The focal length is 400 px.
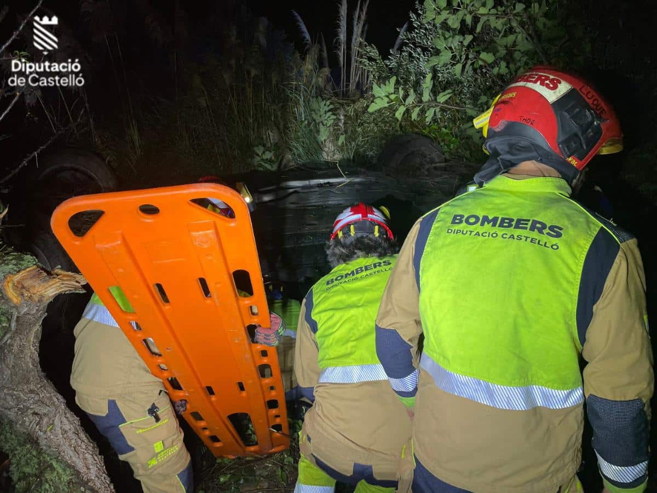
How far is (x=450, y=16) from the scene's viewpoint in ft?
12.2

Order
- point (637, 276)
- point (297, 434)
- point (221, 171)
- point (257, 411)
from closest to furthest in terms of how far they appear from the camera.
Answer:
point (637, 276) < point (257, 411) < point (297, 434) < point (221, 171)

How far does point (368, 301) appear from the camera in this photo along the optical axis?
2.22 meters

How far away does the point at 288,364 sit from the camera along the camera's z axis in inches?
123

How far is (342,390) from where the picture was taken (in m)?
2.22

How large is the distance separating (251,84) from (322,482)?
6.07m

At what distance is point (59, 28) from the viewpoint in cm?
662

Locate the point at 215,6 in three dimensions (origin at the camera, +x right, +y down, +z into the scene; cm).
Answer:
(-211, -451, 760)

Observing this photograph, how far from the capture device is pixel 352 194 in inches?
165

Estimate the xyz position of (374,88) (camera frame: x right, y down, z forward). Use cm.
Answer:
(42, -145, 372)

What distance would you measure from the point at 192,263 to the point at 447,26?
17.9 feet

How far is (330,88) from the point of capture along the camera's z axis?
7246 mm

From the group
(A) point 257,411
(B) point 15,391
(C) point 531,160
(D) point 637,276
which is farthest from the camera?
(A) point 257,411

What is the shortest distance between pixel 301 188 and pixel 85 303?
239 centimetres

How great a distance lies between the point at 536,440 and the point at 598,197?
58.3 inches

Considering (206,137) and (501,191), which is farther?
(206,137)

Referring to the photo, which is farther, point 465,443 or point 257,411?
point 257,411

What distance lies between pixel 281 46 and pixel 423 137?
12.9ft

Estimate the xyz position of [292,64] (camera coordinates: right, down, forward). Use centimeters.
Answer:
(-64, -317, 706)

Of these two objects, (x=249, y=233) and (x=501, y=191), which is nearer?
(x=501, y=191)

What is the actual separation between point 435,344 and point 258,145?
6.03 m

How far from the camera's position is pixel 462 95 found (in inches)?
235

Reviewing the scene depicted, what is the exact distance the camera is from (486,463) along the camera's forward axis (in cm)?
144
